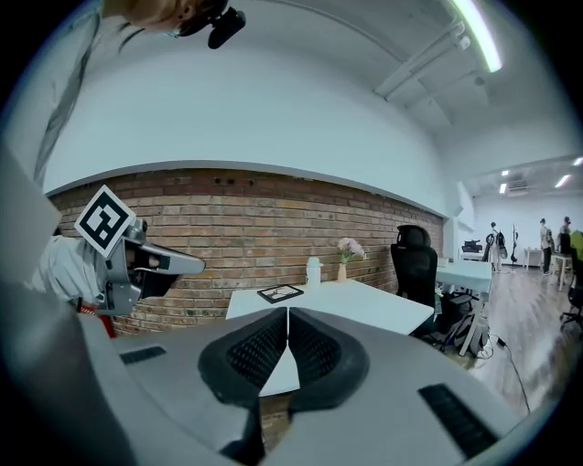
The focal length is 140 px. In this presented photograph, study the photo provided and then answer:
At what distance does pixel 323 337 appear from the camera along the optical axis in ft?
0.21

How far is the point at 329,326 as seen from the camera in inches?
2.81

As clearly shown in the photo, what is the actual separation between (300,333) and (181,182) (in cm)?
90.7

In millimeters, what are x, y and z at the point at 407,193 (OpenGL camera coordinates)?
(1076, 375, -1044)

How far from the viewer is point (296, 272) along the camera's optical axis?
0.83m

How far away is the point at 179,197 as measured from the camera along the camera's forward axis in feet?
2.08

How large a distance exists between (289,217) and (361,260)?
66.0cm

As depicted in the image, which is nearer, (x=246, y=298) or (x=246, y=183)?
(x=246, y=298)

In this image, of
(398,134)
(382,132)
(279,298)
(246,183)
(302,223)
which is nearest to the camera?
(279,298)

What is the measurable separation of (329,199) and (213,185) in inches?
28.60

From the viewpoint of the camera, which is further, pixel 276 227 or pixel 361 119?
pixel 361 119

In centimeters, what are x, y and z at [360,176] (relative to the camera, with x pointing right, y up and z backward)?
(46.2, 38.1, -84.6)

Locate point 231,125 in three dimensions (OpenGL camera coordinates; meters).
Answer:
(-0.316, 0.567, -0.592)

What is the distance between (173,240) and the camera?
0.62 meters

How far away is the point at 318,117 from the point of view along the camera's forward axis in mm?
767

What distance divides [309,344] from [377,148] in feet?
4.42

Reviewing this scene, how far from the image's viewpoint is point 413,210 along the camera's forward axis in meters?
1.29

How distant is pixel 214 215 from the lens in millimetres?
695

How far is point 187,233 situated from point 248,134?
617 millimetres

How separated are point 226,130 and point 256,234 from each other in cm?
58.7

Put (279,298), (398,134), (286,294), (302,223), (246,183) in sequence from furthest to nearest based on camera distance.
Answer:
(398,134), (302,223), (246,183), (286,294), (279,298)

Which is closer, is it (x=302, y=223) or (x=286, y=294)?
(x=286, y=294)

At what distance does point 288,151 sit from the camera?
0.69 m
